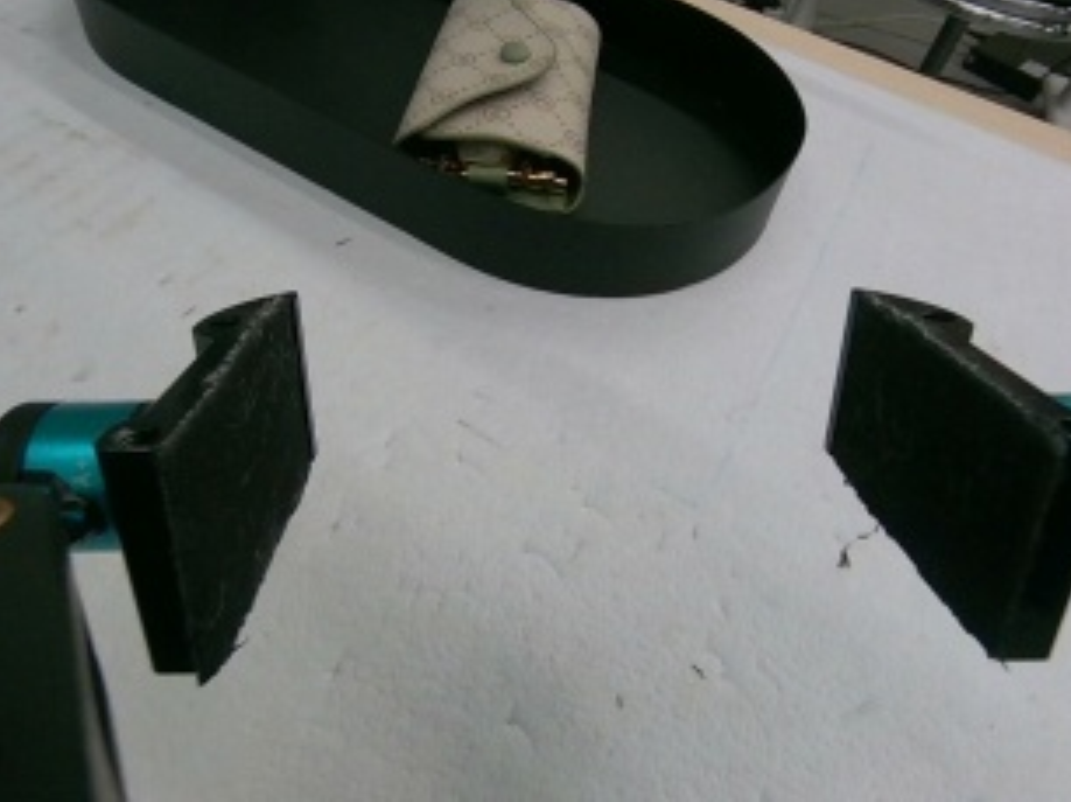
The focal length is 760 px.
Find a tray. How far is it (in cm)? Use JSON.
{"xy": [278, 43], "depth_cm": 30.5}
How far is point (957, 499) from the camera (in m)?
0.084
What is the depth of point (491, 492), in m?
0.189
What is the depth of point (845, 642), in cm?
17.6
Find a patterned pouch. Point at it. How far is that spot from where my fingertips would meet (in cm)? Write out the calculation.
Where the fingertips would meet: pixel (570, 425), depth ≈ 11.2 cm
Patterned pouch: pixel (491, 127), depth ≈ 24.1 cm
Forward = object depth − fingertip depth = 24.1 − 11.2 = 12.9 cm
Right of the fingertips ≈ -1.5 cm
Down from the fingertips ≈ -8.7 cm
Distance = √(forward² + right² + down²) = √(12.9² + (-1.5)² + (-8.7)²) = 15.6 cm
